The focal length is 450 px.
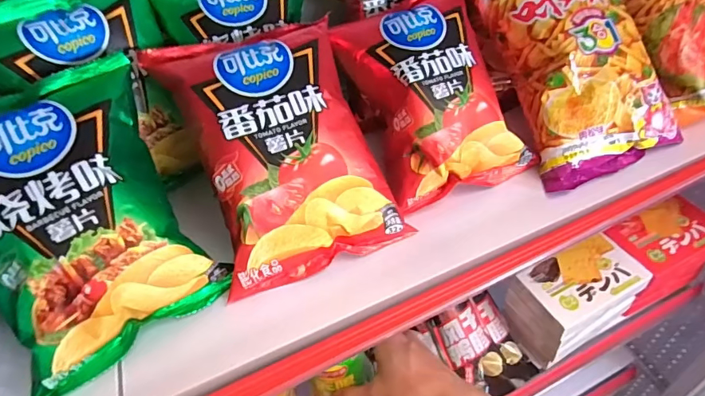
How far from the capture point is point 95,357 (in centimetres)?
30.1

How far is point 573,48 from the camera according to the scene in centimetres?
34.9

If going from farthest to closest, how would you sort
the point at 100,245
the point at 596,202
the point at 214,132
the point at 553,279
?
1. the point at 553,279
2. the point at 596,202
3. the point at 214,132
4. the point at 100,245

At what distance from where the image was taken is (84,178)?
0.283m

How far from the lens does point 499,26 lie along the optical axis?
0.378m

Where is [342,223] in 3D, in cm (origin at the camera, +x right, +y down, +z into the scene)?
(-0.6, 1.8, 32.0)

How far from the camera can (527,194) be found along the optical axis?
1.218ft

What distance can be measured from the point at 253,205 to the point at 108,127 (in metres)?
0.105

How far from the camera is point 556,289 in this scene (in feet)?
1.744

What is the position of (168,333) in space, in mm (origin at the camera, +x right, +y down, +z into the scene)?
(-122, 91, 315)

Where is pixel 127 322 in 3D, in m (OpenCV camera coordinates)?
(-0.148, 0.082, 0.312)

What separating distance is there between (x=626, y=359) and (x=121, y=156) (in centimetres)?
90.9

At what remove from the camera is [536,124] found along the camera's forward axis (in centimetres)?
37.4

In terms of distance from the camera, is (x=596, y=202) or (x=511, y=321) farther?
(x=511, y=321)

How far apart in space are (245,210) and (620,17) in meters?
0.351

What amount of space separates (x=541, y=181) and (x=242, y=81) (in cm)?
25.6

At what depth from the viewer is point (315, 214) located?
0.310 m

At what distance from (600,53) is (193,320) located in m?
0.374

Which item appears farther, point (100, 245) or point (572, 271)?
point (572, 271)

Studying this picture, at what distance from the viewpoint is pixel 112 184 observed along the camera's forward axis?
0.289 metres

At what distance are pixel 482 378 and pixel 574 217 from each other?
29.7 centimetres

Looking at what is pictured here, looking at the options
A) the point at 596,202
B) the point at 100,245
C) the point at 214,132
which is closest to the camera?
the point at 100,245

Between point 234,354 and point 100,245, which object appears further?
point 234,354
